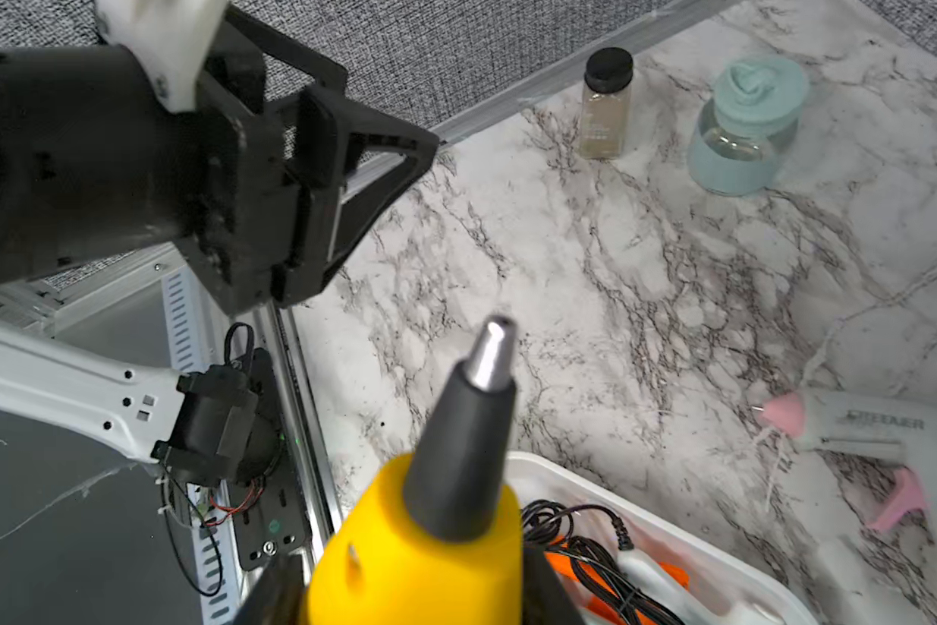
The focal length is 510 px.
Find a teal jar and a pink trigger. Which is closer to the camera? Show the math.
Teal jar: pixel (747, 123), depth ≈ 42.2 cm
Pink trigger: pixel (909, 500), depth ≈ 37.4 cm
Depths: 37.4 < 42.2
Closer to the camera: pink trigger
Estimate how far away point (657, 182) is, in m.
0.533
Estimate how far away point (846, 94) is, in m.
0.518
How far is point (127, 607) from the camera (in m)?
0.498
